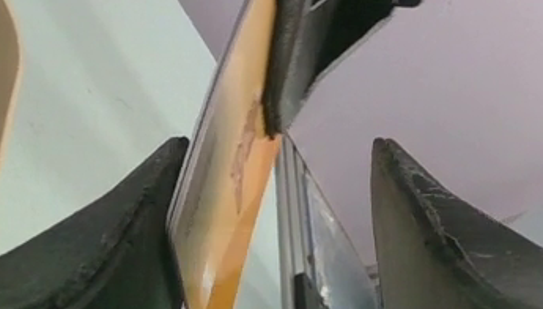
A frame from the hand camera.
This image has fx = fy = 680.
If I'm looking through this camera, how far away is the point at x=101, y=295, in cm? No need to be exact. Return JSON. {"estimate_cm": 7}
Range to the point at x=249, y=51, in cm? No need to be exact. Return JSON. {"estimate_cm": 16}
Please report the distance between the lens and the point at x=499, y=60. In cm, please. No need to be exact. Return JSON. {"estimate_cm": 74}
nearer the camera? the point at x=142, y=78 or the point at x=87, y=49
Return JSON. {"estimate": "point at x=87, y=49"}
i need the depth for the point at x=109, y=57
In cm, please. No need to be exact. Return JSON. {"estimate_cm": 43}
